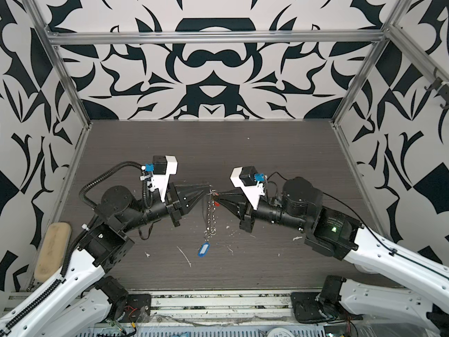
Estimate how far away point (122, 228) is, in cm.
51.0
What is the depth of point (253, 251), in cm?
85.9
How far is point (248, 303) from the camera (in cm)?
76.1
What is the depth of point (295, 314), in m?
0.736
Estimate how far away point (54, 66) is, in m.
1.019
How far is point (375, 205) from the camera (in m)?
1.015
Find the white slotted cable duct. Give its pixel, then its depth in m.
(137, 335), 0.712 m
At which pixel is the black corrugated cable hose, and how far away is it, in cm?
(96, 180), 42.8 cm
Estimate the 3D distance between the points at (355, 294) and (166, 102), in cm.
95.6
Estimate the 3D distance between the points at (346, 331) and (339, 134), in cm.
81.4
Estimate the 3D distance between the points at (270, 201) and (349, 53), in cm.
78.6
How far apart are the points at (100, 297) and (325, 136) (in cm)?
108.4
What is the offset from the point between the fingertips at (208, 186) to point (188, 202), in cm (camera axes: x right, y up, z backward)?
-4.5, -3.5, 0.1
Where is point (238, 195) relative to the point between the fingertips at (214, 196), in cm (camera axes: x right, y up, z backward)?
5.1, 1.2, 4.6
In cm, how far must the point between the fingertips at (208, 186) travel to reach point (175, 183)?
7.6
